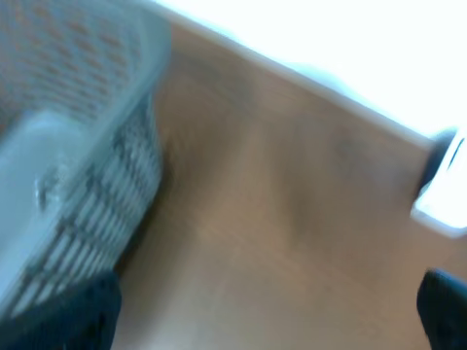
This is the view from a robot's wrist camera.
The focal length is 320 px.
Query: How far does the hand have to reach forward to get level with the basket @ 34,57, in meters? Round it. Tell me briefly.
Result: About 0.33 metres, forward only.
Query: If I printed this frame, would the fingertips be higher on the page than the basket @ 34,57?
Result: No.
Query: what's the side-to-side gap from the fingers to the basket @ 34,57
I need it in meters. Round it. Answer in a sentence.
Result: That's 0.28 metres left.
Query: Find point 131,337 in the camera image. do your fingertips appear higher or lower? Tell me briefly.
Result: In the camera image, the fingertips appear higher than point 131,337.
